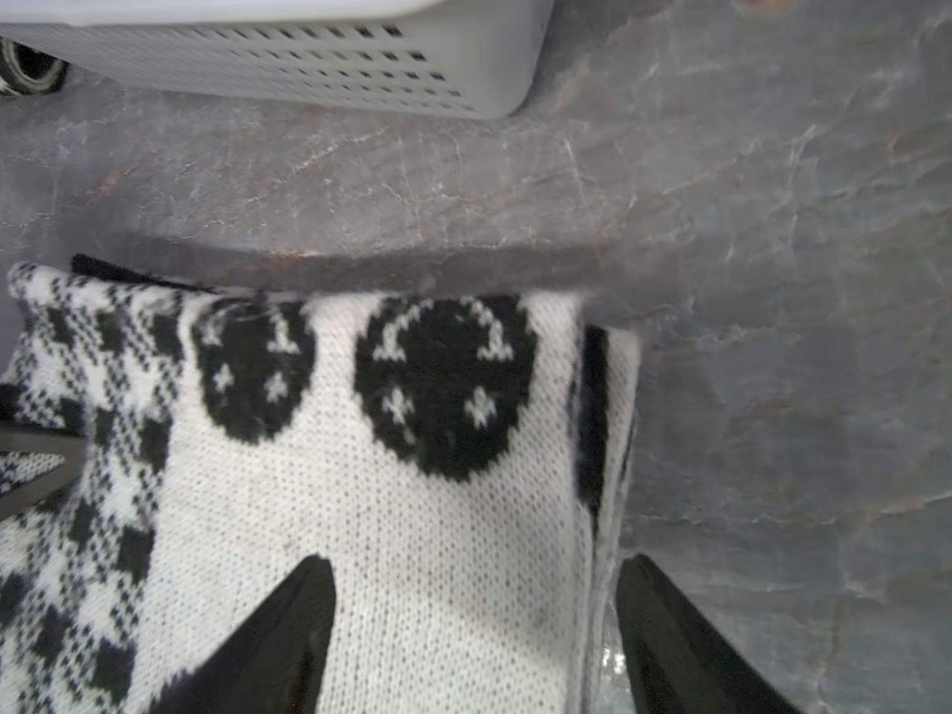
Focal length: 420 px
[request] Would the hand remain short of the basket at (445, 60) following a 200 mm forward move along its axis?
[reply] no
